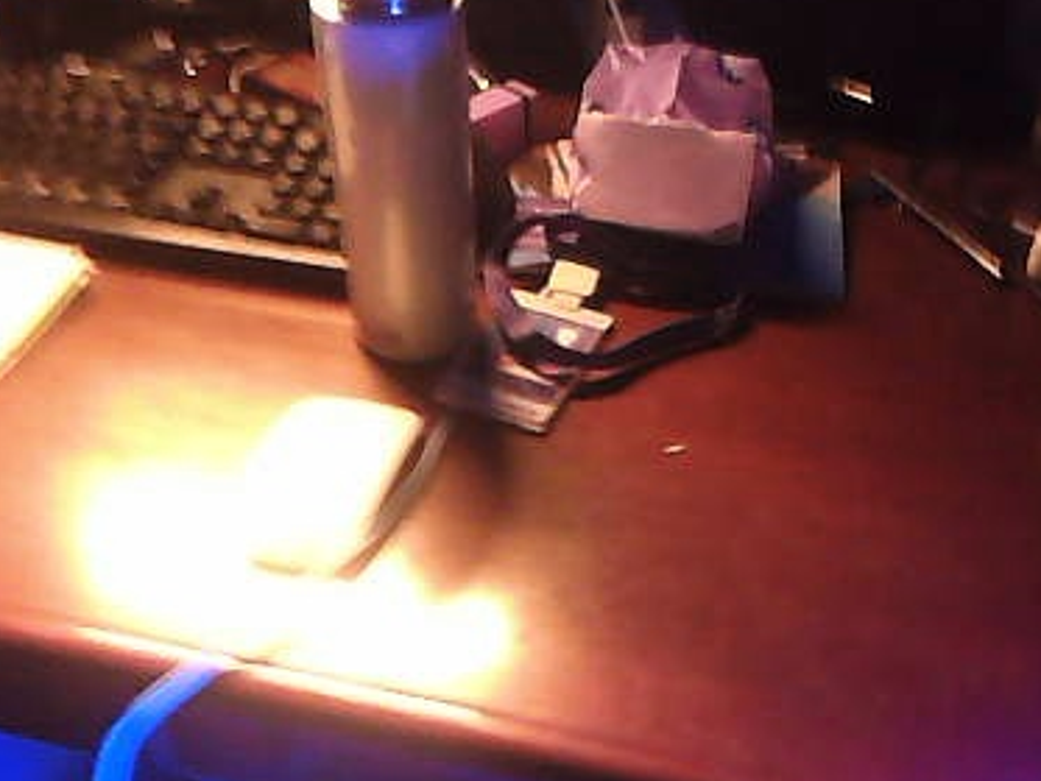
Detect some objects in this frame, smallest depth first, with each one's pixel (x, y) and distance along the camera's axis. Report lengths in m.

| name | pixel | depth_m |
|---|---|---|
| black headphones | [646, 266] | 0.712 |
| pen | [961, 235] | 0.765 |

